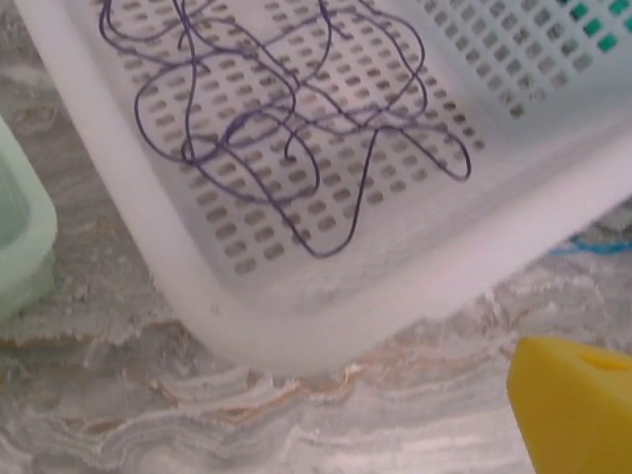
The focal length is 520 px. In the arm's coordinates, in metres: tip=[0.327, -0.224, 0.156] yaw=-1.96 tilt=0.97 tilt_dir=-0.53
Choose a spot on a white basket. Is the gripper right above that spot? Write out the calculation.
White basket: pixel (342, 315)
Spot straight below the gripper: (185, 417)
Offset right in the picture ≈ 0.032 m
Offset up in the picture ≈ 0.019 m
Picture right, in the arm's axes = (cos(yaw), sin(yaw)) = (cos(-1.96), sin(-1.96)) = (-0.379, -0.925)
Picture up, in the arm's axes = (-sin(yaw), cos(yaw)) = (0.925, -0.379)
Move = offset right * picture right + offset up * picture up = 0.032 * (-0.379, -0.925) + 0.019 * (0.925, -0.379) = (0.005, -0.037) m
Goal = tip + move = (0.327, -0.224) + (0.005, -0.037) = (0.332, -0.261) m
Length of the move = sqrt(0.005^2 + (-0.037)^2) = 0.037 m
Lined up (within 0.02 m)? 0.037 >= 0.02, so no
